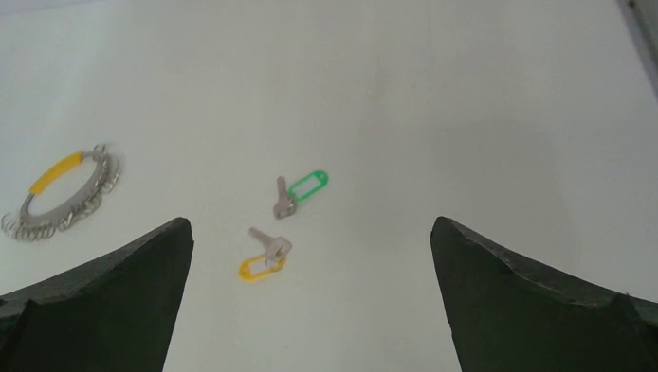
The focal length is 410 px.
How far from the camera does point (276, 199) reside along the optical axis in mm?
452

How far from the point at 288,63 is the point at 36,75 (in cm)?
42.4

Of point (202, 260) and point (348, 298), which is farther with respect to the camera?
point (202, 260)

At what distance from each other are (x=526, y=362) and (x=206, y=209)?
0.42 meters

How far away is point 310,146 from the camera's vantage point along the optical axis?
476mm

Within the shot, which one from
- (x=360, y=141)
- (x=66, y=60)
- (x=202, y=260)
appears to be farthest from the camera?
(x=66, y=60)

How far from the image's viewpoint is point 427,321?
369 mm

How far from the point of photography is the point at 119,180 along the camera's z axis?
1.648 ft

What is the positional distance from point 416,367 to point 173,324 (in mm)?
282

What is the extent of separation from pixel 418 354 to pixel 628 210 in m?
0.24

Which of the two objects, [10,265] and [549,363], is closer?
[549,363]

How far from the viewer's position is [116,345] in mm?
90

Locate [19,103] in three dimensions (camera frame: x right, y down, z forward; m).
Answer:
(-0.477, -0.127, 0.604)

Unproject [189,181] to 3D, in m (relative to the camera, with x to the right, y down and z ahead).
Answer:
(-0.168, -0.006, 0.483)

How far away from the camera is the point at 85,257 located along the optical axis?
1.504ft

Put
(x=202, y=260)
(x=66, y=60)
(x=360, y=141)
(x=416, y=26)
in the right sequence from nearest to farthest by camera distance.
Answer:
(x=202, y=260)
(x=360, y=141)
(x=416, y=26)
(x=66, y=60)

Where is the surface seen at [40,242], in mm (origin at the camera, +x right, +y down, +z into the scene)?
(-350, 69, 480)

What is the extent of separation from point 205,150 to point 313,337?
26.2 cm

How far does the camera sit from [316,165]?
0.46m

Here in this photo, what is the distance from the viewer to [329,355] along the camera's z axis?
0.37m

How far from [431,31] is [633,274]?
13.68 inches

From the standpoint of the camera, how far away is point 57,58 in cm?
64.0

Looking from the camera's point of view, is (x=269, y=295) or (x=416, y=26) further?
(x=416, y=26)
